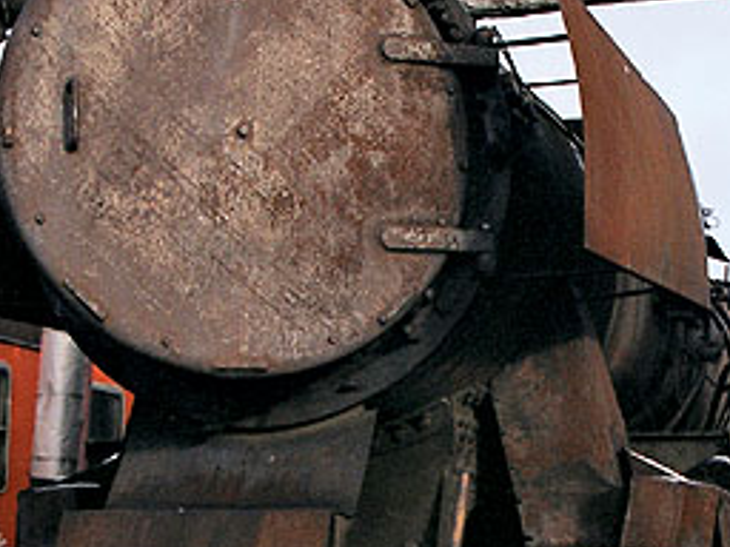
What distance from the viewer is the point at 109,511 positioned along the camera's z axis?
5324mm

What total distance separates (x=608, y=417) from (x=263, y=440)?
1.22 m

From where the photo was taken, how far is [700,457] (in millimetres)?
6515

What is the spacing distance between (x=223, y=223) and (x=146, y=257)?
28cm

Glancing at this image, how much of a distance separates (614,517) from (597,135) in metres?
1.38

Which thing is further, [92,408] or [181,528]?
[92,408]

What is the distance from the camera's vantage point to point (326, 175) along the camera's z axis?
536 cm

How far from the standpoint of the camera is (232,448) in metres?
5.50

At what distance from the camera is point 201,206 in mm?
5457

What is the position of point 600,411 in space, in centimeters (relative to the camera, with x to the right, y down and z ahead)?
(81, 48, 575)

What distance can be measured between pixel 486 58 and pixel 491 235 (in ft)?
1.81

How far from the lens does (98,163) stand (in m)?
5.57

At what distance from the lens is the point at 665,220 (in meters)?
5.58

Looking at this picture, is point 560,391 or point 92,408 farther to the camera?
point 92,408

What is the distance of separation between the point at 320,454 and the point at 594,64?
4.86 ft

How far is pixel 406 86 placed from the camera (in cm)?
532

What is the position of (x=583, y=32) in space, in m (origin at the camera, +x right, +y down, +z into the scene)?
(0.64, -0.71, 5.02)

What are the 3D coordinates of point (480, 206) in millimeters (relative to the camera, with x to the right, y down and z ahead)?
(361, -207, 5268)

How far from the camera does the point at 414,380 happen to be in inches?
217

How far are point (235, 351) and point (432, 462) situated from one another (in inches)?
31.2

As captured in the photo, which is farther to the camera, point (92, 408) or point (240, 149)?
point (92, 408)
